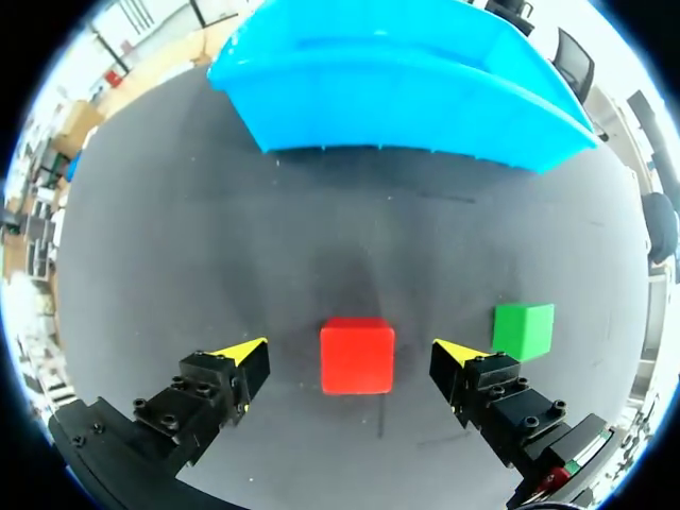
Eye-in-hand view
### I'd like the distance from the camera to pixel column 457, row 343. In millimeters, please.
Around 114 mm.

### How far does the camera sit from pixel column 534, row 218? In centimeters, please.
Roughly 12.5 cm from the viewpoint.

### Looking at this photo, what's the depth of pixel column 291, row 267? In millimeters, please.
That's 116 mm.

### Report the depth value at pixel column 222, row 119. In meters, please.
It's 0.127 m away.

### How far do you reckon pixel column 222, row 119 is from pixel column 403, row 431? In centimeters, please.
Best guess: 25.3 cm.

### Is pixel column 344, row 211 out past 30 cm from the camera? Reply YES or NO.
NO

